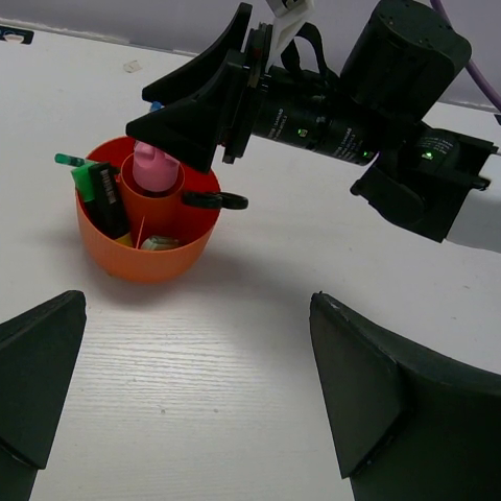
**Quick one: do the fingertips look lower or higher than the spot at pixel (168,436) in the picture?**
higher

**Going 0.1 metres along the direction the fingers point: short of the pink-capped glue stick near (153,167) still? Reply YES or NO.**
YES

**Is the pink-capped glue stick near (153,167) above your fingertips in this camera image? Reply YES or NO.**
YES

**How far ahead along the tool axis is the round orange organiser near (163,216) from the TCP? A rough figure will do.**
about 21 centimetres

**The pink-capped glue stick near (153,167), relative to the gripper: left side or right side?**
left

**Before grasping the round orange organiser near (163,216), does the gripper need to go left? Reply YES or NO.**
YES

